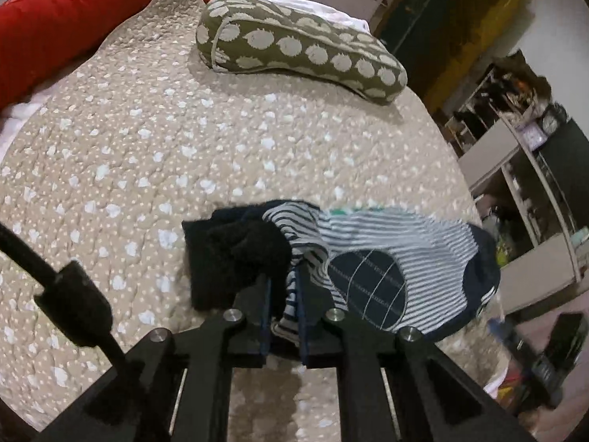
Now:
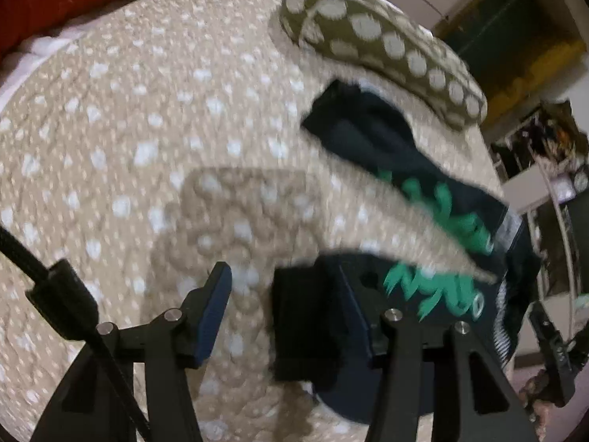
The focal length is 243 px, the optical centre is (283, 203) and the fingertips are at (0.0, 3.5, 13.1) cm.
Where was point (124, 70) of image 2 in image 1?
[82, 120]
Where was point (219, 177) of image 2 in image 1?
[148, 178]
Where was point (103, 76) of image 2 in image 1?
[69, 127]
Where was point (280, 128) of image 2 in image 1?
[192, 138]
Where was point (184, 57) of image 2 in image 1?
[122, 102]
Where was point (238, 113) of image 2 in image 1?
[161, 133]
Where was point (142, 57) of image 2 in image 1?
[93, 108]
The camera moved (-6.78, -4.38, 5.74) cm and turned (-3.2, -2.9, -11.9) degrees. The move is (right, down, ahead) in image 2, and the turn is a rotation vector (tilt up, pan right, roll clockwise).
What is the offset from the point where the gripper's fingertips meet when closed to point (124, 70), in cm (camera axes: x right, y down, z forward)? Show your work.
Same point in image 1: (82, 120)
Lens distortion: too large to triangulate
Depth ≈ 14.8 cm
Right of the camera ≈ -13.3 cm
Down from the camera ≈ -11.1 cm
Offset = (right, down, depth) − fingertips = (-13.3, -11.1, 14.8) − (0.0, 3.5, 13.1) = (-13.3, -14.6, 1.7) cm
Is that point where the fingertips would close? no
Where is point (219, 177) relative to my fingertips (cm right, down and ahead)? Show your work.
Same point in image 1: (148, 178)
Lens distortion: too large to triangulate
Depth ≈ 15.1 cm
Right of the camera = (x − centre x) × depth ÷ focal length = (219 − 283) × 15.1 ÷ 243 = -4.0 cm
Down from the camera = (y − centre y) × depth ÷ focal length = (177 − 203) × 15.1 ÷ 243 = -1.6 cm
Offset = (right, down, depth) − fingertips = (-4.0, -1.6, 15.1) − (0.0, 3.5, 13.1) = (-4.0, -5.1, 2.0) cm
Is that point where the fingertips would close? no
